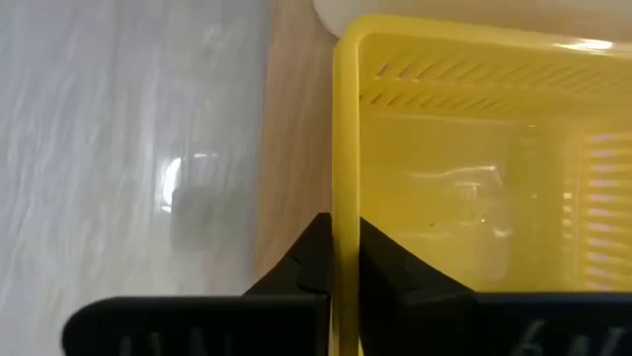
Query: Estimate how far the yellow basket at x=464, y=178 sits to the left or right of the gripper tips. Answer in centimetres. A rough figure will do.
Result: right: 8
Query: If the end effector travels 5.1 cm straight along where it's pointed, does it stop short of the yellow basket at x=464, y=178?
Result: Yes
